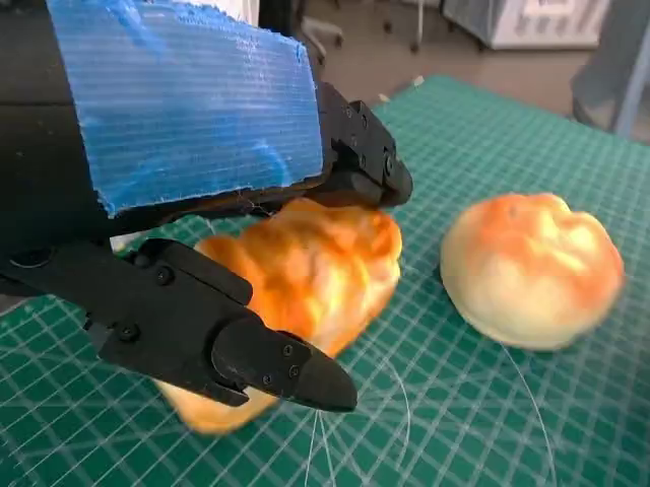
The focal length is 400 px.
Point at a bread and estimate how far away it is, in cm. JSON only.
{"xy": [531, 268], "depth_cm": 15.7}
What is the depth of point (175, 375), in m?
0.079
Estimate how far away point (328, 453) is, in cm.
14.0
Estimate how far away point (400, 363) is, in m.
0.167
